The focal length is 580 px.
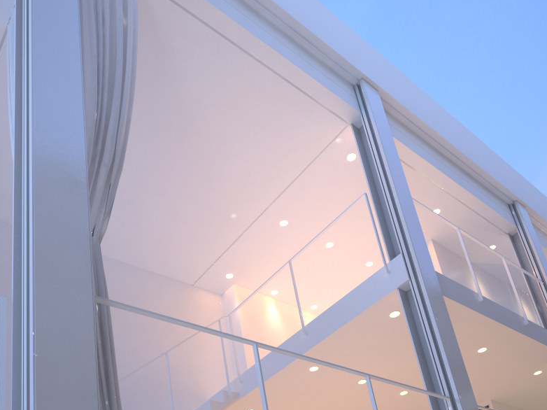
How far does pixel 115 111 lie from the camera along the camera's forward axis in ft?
7.53

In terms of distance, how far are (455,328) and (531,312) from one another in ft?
7.72

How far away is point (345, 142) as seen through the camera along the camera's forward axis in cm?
390

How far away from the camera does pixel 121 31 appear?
2649 mm

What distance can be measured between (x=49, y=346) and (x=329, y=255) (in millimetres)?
3468

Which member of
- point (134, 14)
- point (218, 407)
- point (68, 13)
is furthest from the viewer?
point (218, 407)

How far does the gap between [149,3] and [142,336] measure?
194 cm

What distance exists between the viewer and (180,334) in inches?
167

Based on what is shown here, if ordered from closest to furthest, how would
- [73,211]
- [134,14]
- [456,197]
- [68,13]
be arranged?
[73,211], [68,13], [134,14], [456,197]

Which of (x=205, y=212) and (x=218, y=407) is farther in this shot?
(x=205, y=212)

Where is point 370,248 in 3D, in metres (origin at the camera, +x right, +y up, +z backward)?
(0.75, -0.31, -4.68)

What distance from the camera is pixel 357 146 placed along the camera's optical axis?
368 centimetres

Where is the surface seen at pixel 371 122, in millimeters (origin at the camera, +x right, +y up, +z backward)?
(560, 436, -3661)

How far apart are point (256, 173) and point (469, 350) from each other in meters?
1.78

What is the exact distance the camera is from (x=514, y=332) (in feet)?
11.8

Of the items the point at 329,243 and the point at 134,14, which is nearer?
the point at 134,14

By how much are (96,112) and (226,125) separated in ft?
4.80

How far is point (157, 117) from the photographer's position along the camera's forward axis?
3579 millimetres

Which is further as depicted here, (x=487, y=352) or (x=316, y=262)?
(x=316, y=262)

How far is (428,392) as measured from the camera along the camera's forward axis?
2405 millimetres

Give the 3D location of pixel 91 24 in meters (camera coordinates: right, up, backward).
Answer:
(-0.67, 0.62, -2.57)

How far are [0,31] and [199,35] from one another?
90 centimetres

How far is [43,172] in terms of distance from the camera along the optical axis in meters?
1.70
